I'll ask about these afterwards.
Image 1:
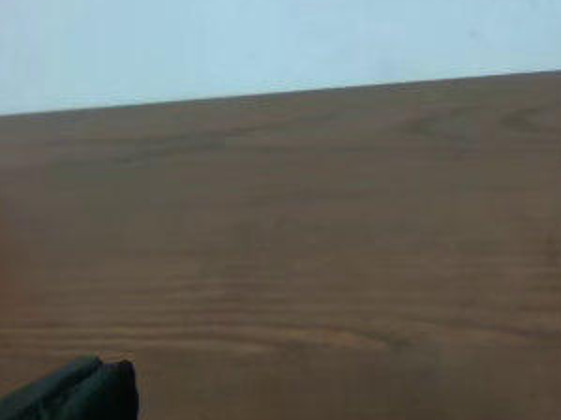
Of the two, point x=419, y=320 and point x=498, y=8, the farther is point x=498, y=8.
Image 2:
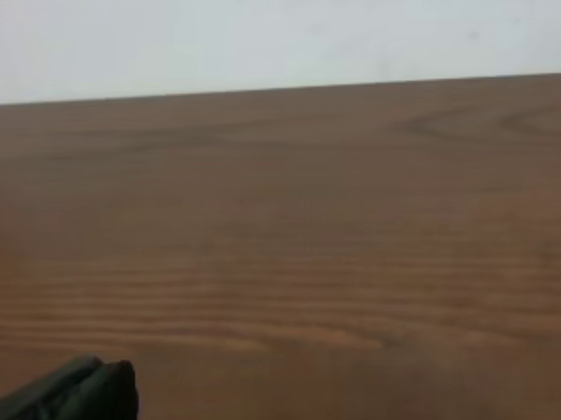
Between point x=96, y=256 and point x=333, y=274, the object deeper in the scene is point x=96, y=256.
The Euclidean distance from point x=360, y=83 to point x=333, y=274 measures 28.2 cm.
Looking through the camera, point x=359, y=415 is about 29.0 cm away.
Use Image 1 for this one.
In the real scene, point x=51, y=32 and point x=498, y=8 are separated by 43.5 cm, point to point.
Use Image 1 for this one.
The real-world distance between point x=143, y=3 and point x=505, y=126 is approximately 36.0 cm.
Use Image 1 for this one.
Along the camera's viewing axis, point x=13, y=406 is 8.4 cm out.
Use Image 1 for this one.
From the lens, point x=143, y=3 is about 60.5 cm away.
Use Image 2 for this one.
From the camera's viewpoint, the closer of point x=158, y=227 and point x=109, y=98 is point x=158, y=227.
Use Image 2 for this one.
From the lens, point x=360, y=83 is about 60.1 cm away.
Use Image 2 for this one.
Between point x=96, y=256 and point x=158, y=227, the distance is 4.3 cm.
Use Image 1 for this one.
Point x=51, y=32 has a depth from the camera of 64.7 cm.
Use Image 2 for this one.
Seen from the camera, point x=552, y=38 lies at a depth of 52.9 cm.
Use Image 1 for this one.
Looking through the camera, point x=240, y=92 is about 63.8 cm away.
